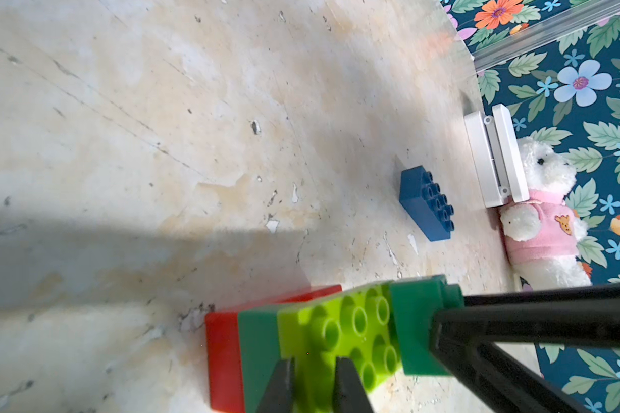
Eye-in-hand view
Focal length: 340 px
**Would a 0.3 in advance of the TCP along its approach vector fall short of the end dark-green brick at (413, 330)?**
Yes.

**Distance from the end of the fingers to the loose blue brick at (424, 203), please. Answer in inches.**
7.2

**what's the in-plane offset to the lime-green brick at (353, 330) from the tool tip's line
Answer in inches. Positive means right and down.**
(0.4, -0.4)

**What's the distance between the gripper's fingertips and the red brick at (225, 362) in inches?**
1.3

**Does the end dark-green brick at (413, 330) lie left or right of the jaws?**
right

